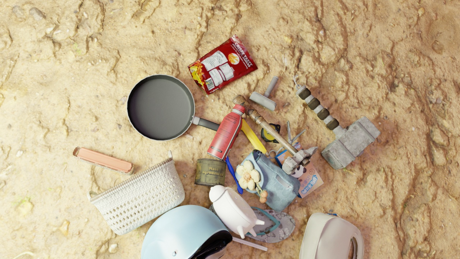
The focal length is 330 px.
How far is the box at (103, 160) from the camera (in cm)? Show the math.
Edge pixels: (73, 151), (133, 170)
Physical size across the line of sight ≈ 18.8 cm
Apparent size = sqrt((133 - 73)^2 + (170 - 151)^2) = 63 px
Depth = focal length * physical size / apparent size = 330 * 18.8 / 63 = 98.5 cm
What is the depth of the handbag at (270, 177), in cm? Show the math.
Edge pixels: (246, 156), (292, 202)
Physical size across the line of sight ≈ 18.9 cm
Apparent size = sqrt((292 - 246)^2 + (202 - 156)^2) = 65 px
Depth = focal length * physical size / apparent size = 330 * 18.9 / 65 = 96.0 cm
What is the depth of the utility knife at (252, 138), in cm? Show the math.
Edge pixels: (242, 121), (265, 153)
Physical size across the line of sight ≈ 12.5 cm
Apparent size = sqrt((265 - 242)^2 + (153 - 121)^2) = 39 px
Depth = focal length * physical size / apparent size = 330 * 12.5 / 39 = 105.8 cm
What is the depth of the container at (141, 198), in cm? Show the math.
Edge pixels: (101, 215), (179, 175)
Physical size across the line of sight ≈ 23.9 cm
Apparent size = sqrt((179 - 101)^2 + (215 - 175)^2) = 88 px
Depth = focal length * physical size / apparent size = 330 * 23.9 / 88 = 89.6 cm
